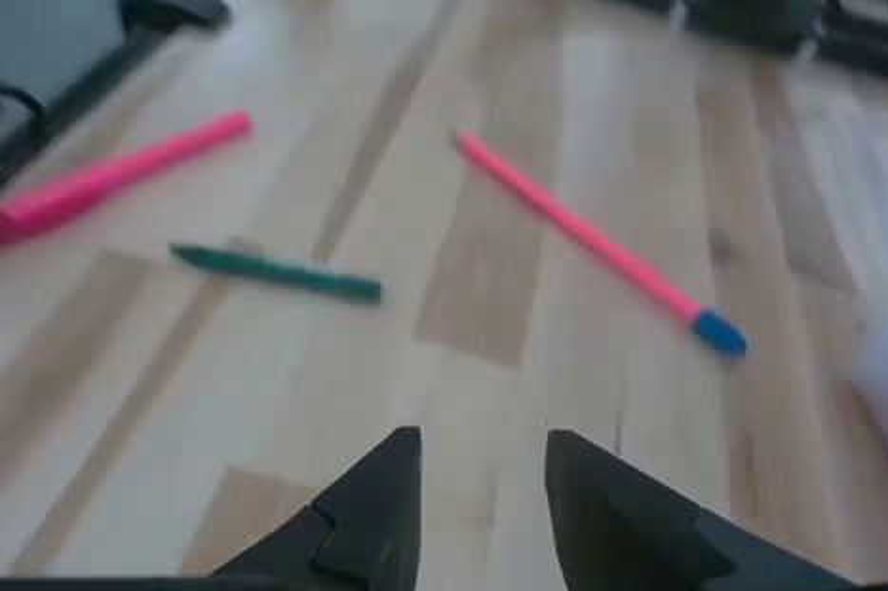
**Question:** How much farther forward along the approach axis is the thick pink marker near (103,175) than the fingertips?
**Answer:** 18.0 cm

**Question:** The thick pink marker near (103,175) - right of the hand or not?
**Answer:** no

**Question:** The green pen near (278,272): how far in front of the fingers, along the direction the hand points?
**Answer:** 15.5 cm

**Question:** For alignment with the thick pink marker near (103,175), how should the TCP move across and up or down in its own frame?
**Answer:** left 15.1 cm, then up 3.1 cm

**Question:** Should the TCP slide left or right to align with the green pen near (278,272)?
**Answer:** left

